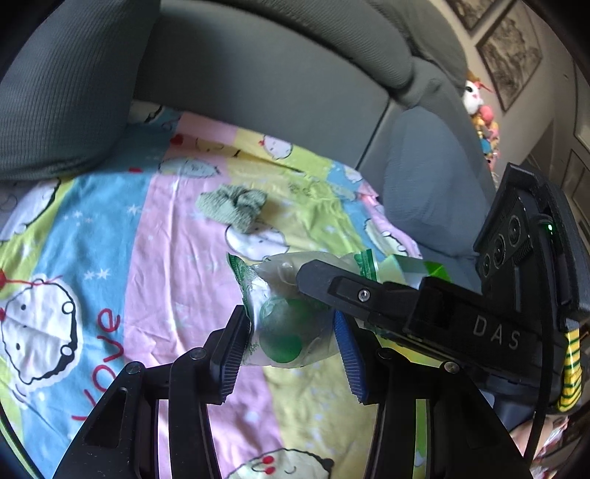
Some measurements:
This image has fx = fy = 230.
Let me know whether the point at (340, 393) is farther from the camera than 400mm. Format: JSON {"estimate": false}
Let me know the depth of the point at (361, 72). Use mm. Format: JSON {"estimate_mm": 414}
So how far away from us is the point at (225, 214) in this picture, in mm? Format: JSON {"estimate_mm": 245}
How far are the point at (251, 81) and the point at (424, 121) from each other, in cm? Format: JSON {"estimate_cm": 42.9}
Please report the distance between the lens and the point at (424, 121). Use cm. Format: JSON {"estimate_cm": 44.1}
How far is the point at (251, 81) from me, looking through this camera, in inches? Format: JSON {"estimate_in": 14.1}
